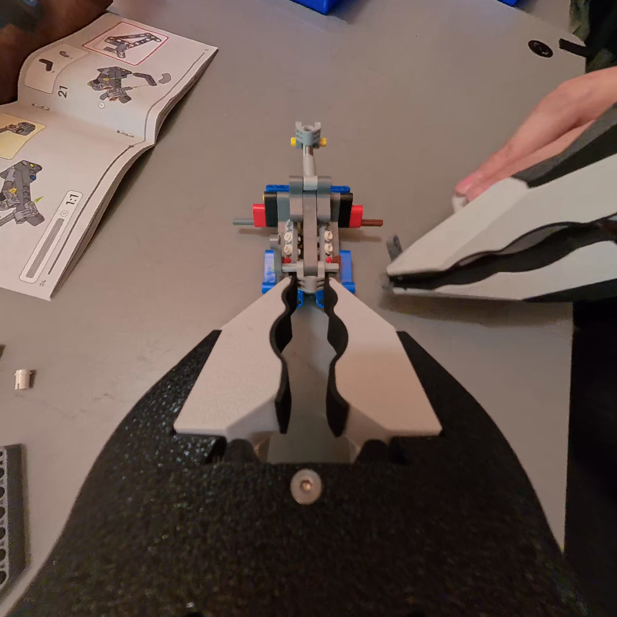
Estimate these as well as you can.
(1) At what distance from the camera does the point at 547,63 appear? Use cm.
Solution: Somewhere near 32.8 centimeters.
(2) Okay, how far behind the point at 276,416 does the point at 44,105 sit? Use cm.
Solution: Just about 12.4 centimeters.
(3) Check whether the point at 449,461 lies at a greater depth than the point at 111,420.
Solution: no
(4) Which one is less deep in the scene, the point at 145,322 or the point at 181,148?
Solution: That's the point at 145,322.
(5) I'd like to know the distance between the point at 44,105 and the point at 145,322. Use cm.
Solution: Best guess: 19.3 centimeters.
